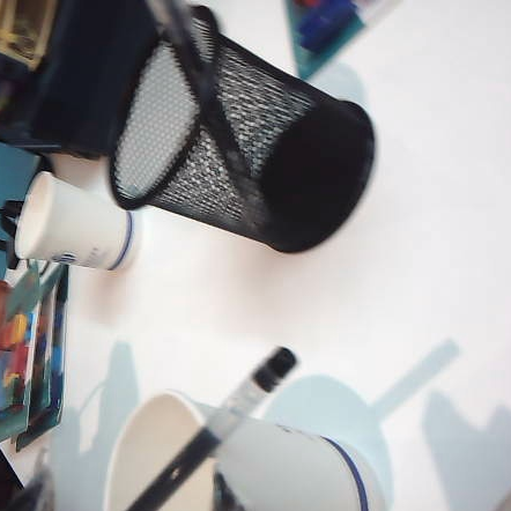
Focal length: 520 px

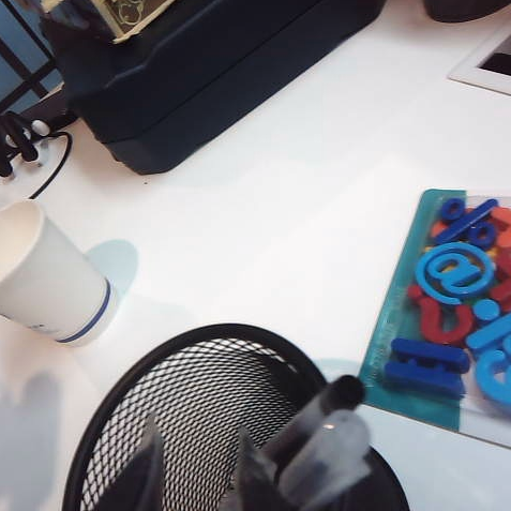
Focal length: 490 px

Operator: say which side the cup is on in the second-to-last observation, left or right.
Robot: left
